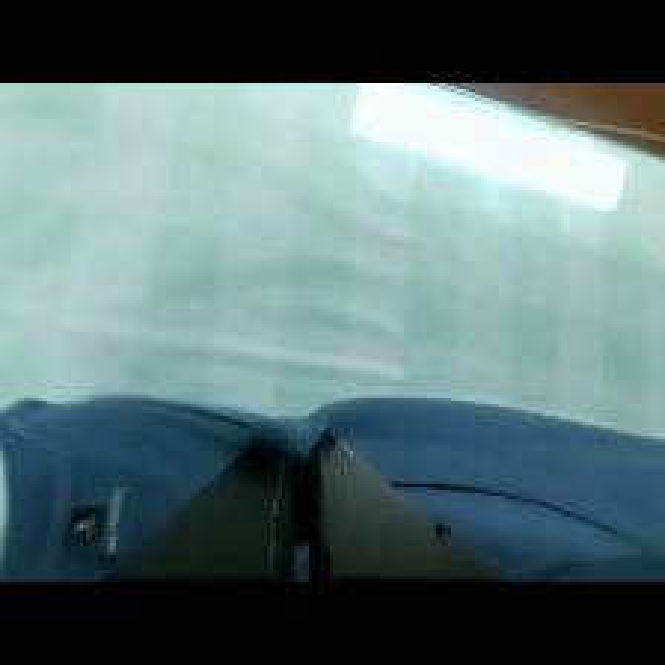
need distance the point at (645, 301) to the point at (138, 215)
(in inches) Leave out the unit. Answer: 13.9
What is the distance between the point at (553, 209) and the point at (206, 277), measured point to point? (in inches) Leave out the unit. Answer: 9.8
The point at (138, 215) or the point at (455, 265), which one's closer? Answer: point at (138, 215)
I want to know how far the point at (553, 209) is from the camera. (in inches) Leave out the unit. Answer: 19.2
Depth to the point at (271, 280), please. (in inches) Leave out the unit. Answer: 16.0
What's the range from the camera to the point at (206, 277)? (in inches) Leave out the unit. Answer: 15.5
